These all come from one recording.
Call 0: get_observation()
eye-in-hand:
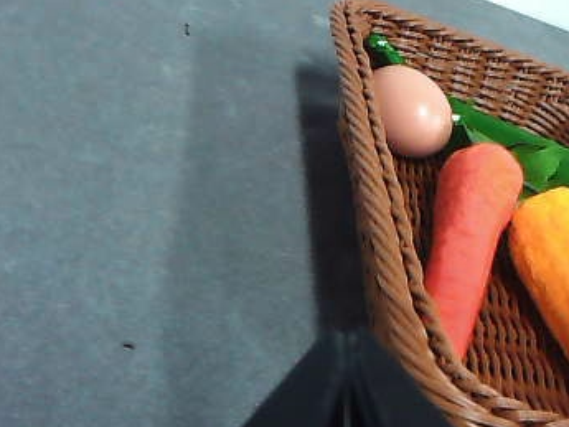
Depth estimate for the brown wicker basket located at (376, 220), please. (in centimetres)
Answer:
26.5 cm
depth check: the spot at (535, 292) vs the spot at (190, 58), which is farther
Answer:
The spot at (190, 58)
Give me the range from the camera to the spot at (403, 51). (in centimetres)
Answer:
44.9 cm
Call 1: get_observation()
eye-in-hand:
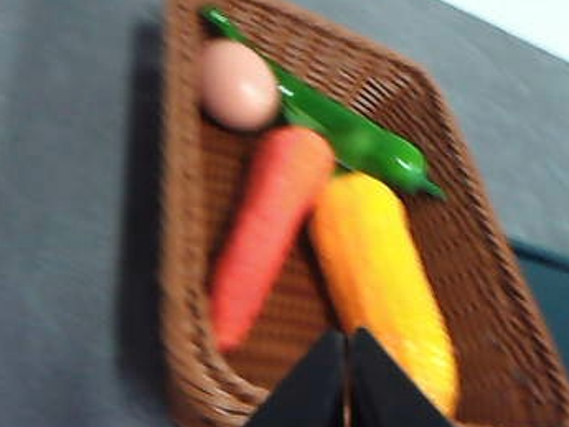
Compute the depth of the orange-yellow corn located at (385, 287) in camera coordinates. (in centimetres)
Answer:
34.7 cm
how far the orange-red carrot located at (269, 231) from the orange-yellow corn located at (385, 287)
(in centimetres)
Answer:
6.0 cm
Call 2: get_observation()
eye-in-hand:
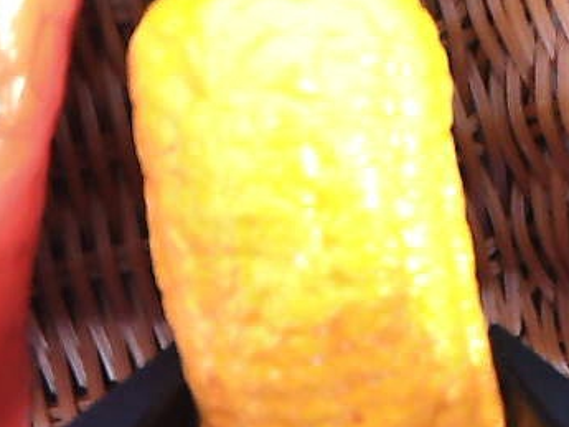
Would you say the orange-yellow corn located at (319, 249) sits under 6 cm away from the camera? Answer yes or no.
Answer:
No
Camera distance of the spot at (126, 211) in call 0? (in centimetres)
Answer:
32.2 cm
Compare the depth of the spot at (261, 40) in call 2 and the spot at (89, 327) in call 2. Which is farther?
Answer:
The spot at (89, 327) in call 2
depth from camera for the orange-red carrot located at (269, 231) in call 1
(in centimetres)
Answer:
35.1 cm
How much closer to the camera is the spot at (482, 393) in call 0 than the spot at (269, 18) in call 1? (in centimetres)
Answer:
26.1 cm
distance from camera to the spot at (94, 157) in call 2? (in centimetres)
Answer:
14.7 cm
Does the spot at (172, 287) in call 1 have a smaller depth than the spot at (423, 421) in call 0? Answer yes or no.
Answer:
No
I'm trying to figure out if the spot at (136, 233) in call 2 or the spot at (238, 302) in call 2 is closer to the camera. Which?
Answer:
The spot at (238, 302) in call 2
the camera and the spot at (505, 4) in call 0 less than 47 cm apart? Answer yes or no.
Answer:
No
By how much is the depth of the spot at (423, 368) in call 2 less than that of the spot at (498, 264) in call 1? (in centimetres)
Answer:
30.4 cm
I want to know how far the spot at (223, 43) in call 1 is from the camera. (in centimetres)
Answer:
42.9 cm
